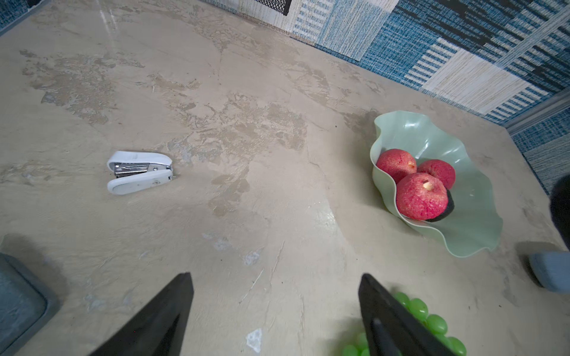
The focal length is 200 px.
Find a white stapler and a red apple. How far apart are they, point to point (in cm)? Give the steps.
White stapler: pixel (141, 169), depth ≈ 21.3 cm
Red apple: pixel (420, 190), depth ≈ 24.5 cm
Gap across the image ≈ 32.2 cm
Depth gap = 24.5 - 21.3 = 3.2 cm
Distance = √(gap across the image² + depth gap²) = √(32.2² + 3.2²) = 32.4 cm
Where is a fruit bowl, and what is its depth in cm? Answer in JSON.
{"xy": [468, 231], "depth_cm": 29.6}
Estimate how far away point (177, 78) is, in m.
0.313
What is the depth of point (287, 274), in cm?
23.2
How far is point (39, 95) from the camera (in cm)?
23.8
